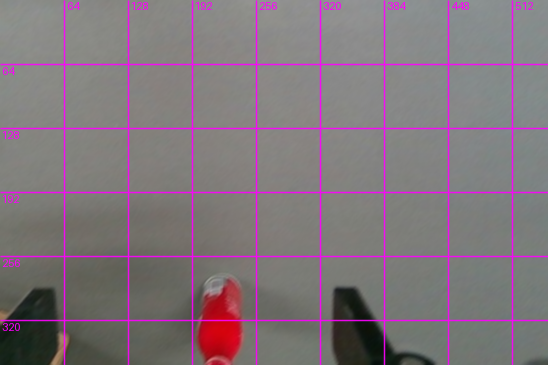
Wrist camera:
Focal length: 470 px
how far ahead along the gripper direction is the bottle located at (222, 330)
Around 33.8 centimetres

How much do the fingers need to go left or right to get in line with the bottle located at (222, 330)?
1.2 centimetres to the right

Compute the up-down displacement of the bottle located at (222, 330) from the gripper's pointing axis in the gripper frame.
20.7 centimetres down

